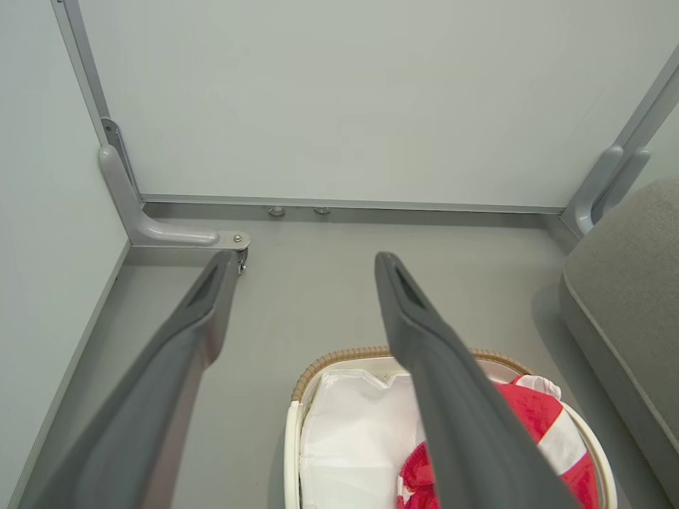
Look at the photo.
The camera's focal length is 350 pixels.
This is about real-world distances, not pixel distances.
How far would I have to move to get from the spot at column 21, row 416 to the spot at column 511, row 145 in a straight line?

83.5 centimetres.

Would the spot at column 59, row 429 be farther from the viewpoint than the spot at column 511, row 62?

Nope.

Could you check if the spot at column 21, row 416 is closer to the camera than 74 centimetres?

Yep.

Find the distance between the spot at column 303, row 476 and the camera.

37.5 centimetres.

